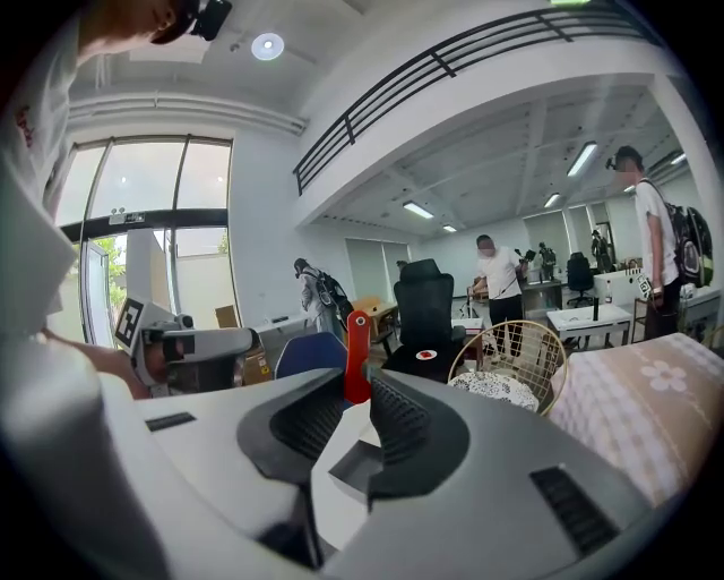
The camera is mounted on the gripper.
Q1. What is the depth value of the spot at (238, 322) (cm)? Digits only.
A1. 226.8

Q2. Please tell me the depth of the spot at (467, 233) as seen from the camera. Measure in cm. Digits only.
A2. 500.0

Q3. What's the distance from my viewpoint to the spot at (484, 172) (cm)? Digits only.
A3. 224.1

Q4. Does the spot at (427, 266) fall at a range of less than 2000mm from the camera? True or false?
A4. true

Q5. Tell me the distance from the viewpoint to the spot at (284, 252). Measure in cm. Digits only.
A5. 283.3

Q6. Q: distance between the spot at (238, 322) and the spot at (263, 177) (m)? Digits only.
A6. 2.625

